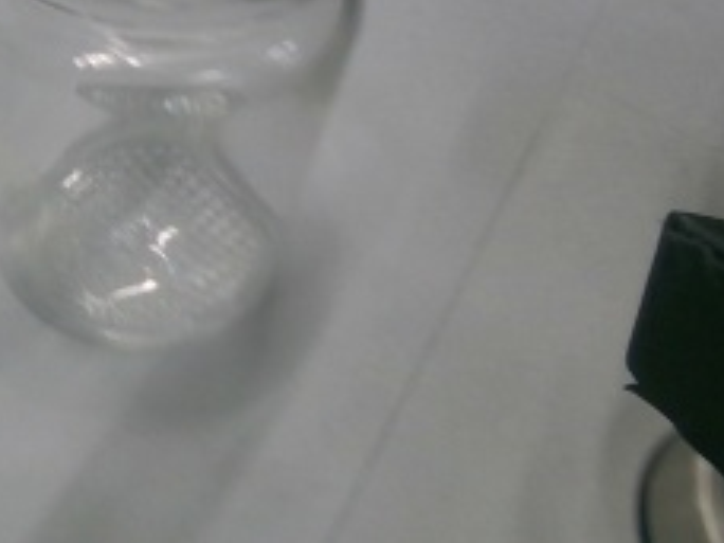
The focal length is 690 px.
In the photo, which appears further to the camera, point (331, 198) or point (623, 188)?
point (623, 188)

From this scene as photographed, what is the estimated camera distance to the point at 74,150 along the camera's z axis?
19.2cm

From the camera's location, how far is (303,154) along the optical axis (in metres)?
0.217

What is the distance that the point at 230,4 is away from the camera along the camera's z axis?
0.253 m

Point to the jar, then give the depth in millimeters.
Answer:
(147,122), 206 millimeters

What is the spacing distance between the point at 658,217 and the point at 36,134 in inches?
7.85

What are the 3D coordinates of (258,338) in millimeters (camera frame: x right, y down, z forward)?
(-27, 17, 174)

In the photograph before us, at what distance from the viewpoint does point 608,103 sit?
279mm

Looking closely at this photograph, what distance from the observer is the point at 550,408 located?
18.7 centimetres

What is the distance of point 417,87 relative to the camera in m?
0.253

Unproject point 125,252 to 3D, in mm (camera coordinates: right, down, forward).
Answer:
(-63, -5, 177)

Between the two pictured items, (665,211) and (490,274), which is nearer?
(490,274)

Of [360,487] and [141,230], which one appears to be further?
[141,230]

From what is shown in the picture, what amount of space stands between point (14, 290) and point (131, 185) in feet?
0.153

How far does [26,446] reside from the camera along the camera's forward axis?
5.53 inches

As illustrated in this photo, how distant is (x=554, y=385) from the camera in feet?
0.629

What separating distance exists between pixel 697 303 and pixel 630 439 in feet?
0.387
